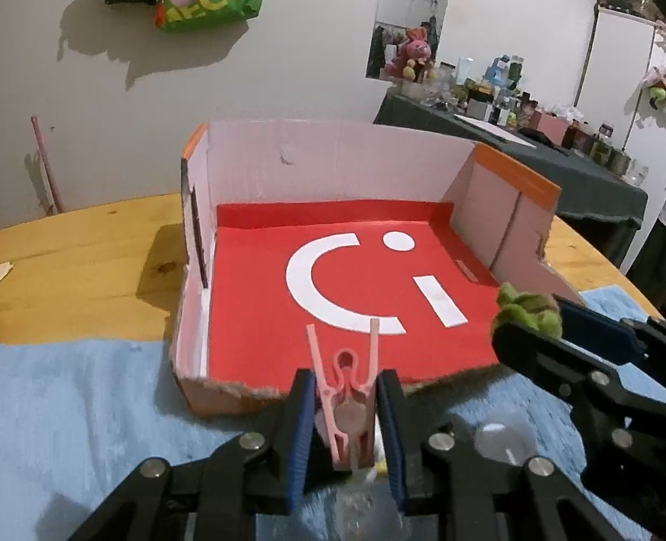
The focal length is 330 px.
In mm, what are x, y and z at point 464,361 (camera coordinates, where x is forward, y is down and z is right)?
(212, 62, 91)

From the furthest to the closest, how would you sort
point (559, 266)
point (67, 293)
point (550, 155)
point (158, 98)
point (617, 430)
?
1. point (158, 98)
2. point (550, 155)
3. point (559, 266)
4. point (67, 293)
5. point (617, 430)

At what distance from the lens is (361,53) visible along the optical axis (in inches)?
41.95

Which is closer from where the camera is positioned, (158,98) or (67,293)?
(67,293)

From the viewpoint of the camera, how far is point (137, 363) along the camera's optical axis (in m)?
0.19

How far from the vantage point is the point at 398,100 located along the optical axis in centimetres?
111.6

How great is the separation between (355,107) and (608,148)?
46.51 inches

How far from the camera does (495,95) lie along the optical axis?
1086mm

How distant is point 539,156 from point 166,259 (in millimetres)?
934

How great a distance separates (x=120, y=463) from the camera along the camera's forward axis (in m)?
0.13

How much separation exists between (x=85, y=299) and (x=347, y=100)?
1204 mm

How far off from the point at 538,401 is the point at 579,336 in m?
0.10

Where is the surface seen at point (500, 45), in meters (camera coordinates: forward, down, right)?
(1.105, -1.037, 0.734)

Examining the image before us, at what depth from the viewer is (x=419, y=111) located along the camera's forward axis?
1.00 metres

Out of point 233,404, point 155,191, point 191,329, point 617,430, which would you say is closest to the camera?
point 617,430

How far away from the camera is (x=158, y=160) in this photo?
42.73 inches

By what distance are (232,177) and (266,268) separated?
0.10 m

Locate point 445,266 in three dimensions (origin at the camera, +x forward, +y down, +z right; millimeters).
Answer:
(309, -5, 108)

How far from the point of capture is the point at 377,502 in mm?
139

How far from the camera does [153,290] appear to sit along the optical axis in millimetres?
252

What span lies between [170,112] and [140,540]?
49.93 inches

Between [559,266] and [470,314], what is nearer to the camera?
[470,314]
